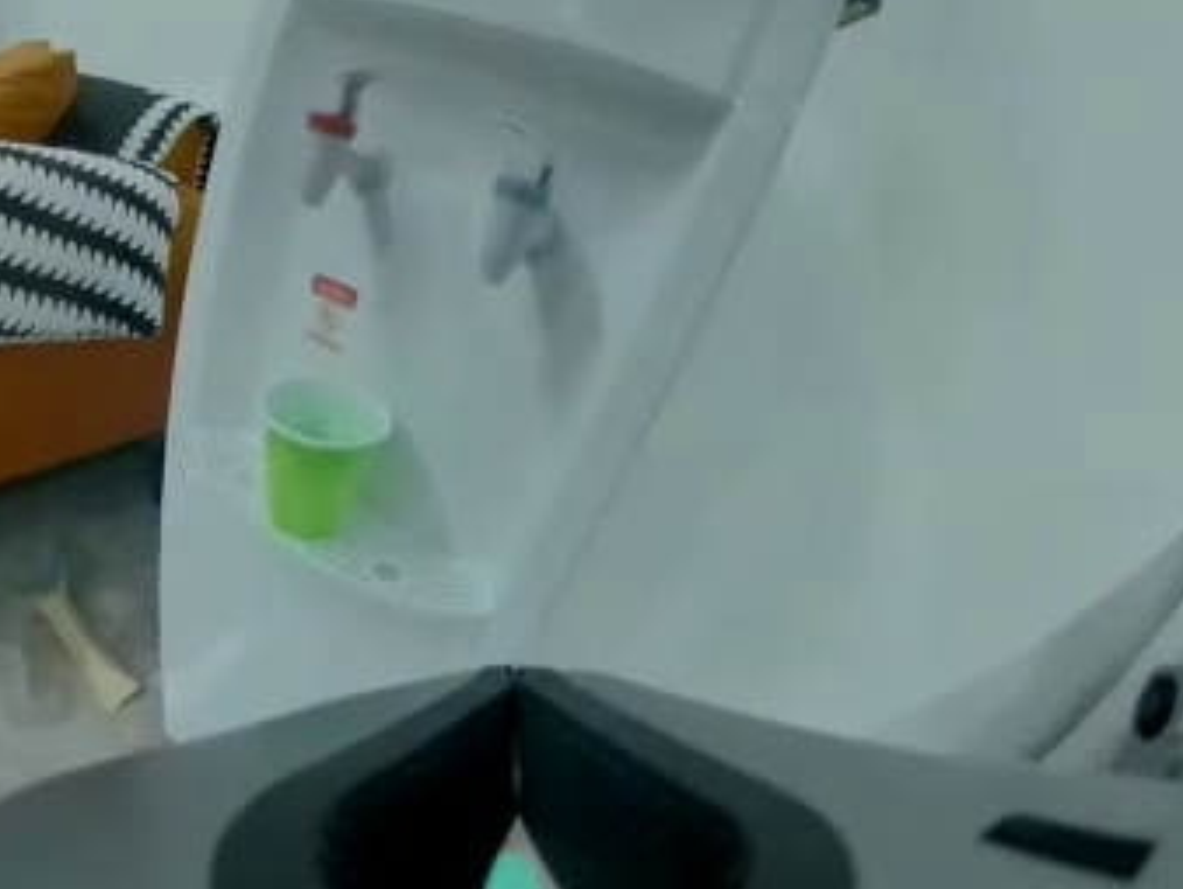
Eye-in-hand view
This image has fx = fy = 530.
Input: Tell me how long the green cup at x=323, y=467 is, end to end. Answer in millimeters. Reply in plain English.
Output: The estimated length of the green cup at x=323, y=467 is 90 mm.
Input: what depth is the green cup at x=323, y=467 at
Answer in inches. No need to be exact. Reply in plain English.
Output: The green cup at x=323, y=467 lies at roughly 10 in from the camera.
